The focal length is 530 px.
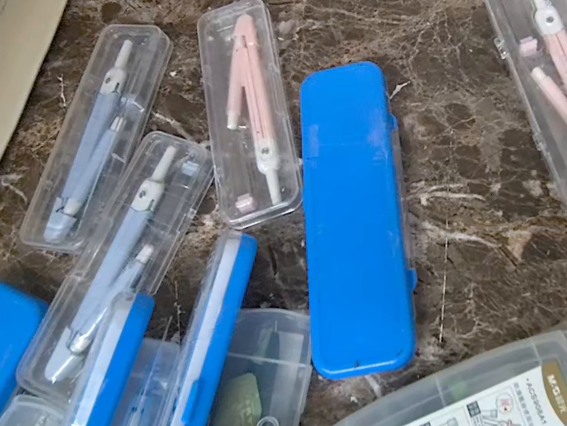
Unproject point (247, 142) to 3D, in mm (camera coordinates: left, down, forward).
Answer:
(17, -38, 316)

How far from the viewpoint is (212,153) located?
12.63 inches

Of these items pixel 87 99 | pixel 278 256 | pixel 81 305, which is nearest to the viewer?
pixel 278 256

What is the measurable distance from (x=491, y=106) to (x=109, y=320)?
0.211 m

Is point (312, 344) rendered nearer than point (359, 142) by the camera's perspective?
Yes

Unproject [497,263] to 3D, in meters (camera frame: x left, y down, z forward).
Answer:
(-0.108, 0.024, 0.251)

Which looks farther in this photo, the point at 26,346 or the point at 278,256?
the point at 26,346

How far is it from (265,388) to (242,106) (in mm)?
148

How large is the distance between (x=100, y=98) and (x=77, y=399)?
0.179 meters

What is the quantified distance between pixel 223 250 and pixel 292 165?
0.207 feet

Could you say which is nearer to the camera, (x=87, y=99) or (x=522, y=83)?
(x=522, y=83)

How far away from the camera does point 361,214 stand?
269 millimetres

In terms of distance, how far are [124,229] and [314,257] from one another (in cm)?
11.5

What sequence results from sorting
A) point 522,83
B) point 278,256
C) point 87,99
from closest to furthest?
point 522,83 → point 278,256 → point 87,99

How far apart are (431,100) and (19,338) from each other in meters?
0.246

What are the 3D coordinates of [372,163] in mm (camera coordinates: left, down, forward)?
(-48, -25, 275)

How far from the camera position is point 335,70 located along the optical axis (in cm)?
30.1

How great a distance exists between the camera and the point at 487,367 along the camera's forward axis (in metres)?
0.224

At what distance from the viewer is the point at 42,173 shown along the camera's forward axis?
35.8cm

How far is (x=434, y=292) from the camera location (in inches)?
10.23

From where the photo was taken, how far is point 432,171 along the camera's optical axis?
0.913 feet

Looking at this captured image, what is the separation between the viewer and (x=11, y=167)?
391 mm

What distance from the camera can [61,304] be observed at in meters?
0.324
